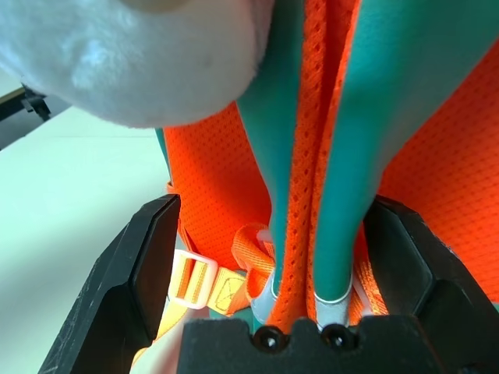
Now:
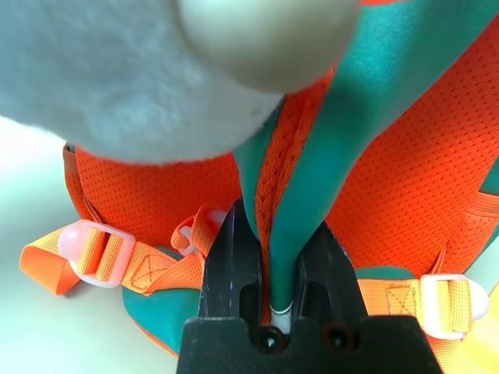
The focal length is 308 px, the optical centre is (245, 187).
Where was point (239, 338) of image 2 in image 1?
on the gripper
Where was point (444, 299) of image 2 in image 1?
out of view
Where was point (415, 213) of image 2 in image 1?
out of view
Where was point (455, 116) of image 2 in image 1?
out of view
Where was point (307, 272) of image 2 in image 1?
on the gripper
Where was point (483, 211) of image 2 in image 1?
out of view
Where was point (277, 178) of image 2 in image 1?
moved
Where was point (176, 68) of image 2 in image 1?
moved
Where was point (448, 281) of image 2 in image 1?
out of view
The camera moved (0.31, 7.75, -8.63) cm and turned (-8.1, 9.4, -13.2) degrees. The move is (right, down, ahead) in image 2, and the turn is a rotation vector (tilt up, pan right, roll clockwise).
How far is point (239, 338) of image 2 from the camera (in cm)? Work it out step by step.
Match in image 1: it moves with the camera, so can't triangulate
Depth by eye ≈ 6.1 cm
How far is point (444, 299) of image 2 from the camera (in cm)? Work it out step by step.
Match in image 1: out of view, so can't triangulate
Depth by eye ≈ 14.1 cm
